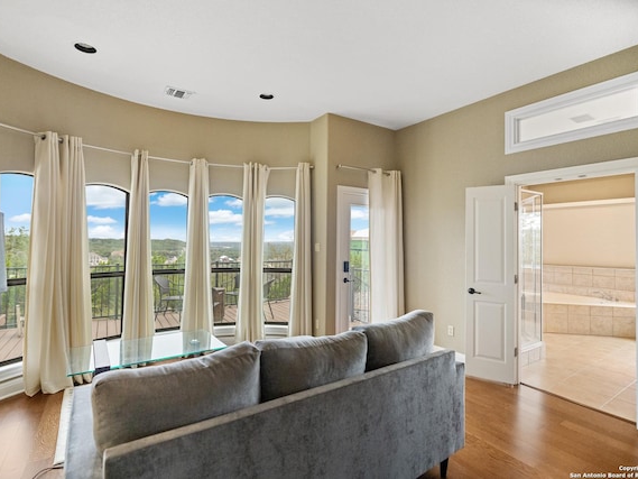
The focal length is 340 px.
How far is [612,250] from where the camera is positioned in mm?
6032

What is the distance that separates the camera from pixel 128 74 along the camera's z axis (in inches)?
131

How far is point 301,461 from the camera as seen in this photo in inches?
59.9

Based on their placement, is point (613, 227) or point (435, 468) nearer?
point (435, 468)

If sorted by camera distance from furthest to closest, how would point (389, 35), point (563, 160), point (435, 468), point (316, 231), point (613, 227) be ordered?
point (613, 227) > point (316, 231) > point (563, 160) > point (389, 35) > point (435, 468)

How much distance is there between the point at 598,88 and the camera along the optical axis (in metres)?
3.15

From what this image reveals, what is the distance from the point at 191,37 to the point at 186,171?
1928mm

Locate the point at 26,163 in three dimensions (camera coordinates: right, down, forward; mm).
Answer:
(-2863, -745, 3185)

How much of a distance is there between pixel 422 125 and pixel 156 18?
11.3 ft

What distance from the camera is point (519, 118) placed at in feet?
12.2

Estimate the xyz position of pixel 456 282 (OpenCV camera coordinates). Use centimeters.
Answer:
(172, 54, 430)

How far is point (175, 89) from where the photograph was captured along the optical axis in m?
3.66

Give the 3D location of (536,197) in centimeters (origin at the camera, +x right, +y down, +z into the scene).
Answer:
(295, -56, 469)

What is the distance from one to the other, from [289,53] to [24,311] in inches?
142

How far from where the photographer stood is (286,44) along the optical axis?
2.86 m

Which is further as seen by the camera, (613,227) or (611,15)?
(613,227)

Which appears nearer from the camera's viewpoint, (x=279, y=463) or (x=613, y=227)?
(x=279, y=463)

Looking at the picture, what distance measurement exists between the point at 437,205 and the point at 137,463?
420 cm

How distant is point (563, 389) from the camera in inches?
136

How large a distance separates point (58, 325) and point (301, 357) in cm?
289

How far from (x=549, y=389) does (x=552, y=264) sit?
3.97 meters

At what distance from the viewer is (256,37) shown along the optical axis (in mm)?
2762

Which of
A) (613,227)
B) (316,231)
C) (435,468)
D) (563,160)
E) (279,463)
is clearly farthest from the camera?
(613,227)
